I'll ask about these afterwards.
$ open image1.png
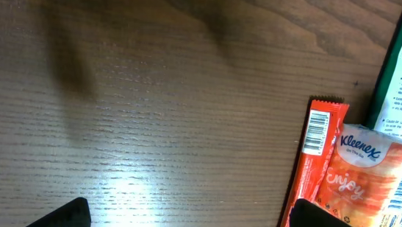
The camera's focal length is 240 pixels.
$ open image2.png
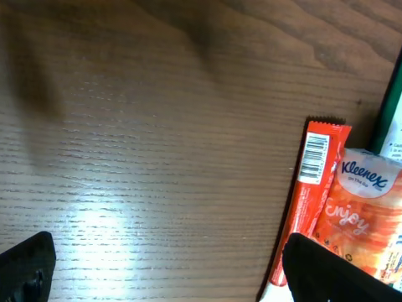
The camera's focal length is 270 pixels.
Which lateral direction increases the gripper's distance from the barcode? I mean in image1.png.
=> left
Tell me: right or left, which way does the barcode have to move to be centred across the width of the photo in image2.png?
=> left
